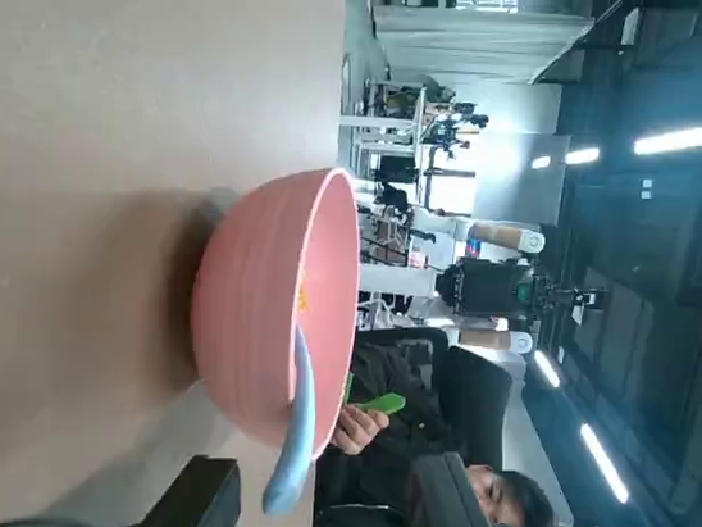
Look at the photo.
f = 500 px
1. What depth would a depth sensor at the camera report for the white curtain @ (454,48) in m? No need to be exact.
6.84 m
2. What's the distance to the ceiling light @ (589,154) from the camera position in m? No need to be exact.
6.50 m
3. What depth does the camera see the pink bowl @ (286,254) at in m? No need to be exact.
0.17 m
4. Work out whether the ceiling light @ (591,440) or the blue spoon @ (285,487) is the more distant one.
The ceiling light
